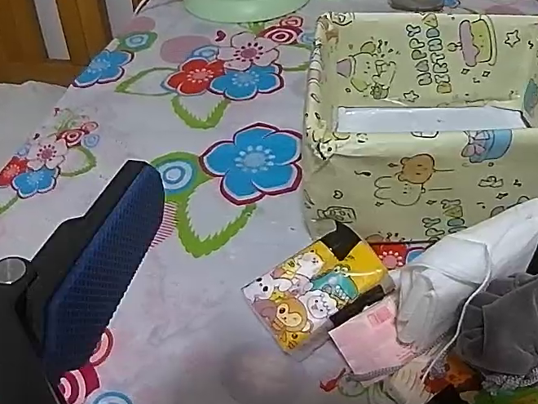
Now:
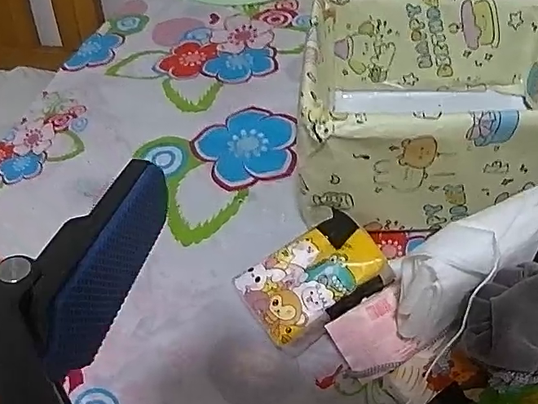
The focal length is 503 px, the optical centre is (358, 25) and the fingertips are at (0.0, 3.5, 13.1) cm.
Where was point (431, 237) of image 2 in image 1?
[429, 249]
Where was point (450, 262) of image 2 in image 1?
[445, 272]
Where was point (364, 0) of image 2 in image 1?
[366, 21]
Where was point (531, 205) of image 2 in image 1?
[523, 218]
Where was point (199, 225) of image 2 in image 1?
[209, 238]
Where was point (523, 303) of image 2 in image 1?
[513, 311]
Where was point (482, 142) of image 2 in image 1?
[476, 159]
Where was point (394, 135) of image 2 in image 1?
[394, 153]
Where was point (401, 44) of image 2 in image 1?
[401, 63]
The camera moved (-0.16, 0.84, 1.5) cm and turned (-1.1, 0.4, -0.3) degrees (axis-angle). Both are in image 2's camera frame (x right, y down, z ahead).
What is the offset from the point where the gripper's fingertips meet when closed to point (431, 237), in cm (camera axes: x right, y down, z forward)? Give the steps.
Same point in image 1: (429, 249)
Lens distortion: too large to triangulate
Depth by eye: about 20.6 cm
Right of the camera: about 3.2 cm
Down from the camera: about 9.3 cm
From the fingertips = (right, down, depth) - fingertips = (3.2, 9.3, 20.6) - (0.0, 3.5, 13.1) = (3.2, 5.8, 7.5) cm
Is that point where the fingertips would close? no
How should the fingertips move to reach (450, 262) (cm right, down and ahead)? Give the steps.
Same point in image 1: (445, 272)
Lens distortion: large, but it mostly cancels out here
Without the rotation = (445, 272) rotated by (1.1, -0.4, 0.3) degrees = (439, 260)
Disparity in x = 439 - 450 = -11 px
Pixels from centre = 439 - 358 = 81 px
Depth = (focal length * move right - pixels from centre * move ahead) / disparity = (503 * (-0.16) - 81 * 1.5) / (-11) = (-80.48 - 121.5) / (-11) = -201.98 / (-11) = 18.4 cm
Right of the camera: about 3.7 cm
Down from the camera: about 9.5 cm
From the fingertips = (right, down, depth) - fingertips = (3.7, 9.5, 18.4) - (0.0, 3.5, 13.1) = (3.7, 6.0, 5.3) cm
Is that point where the fingertips would close? no
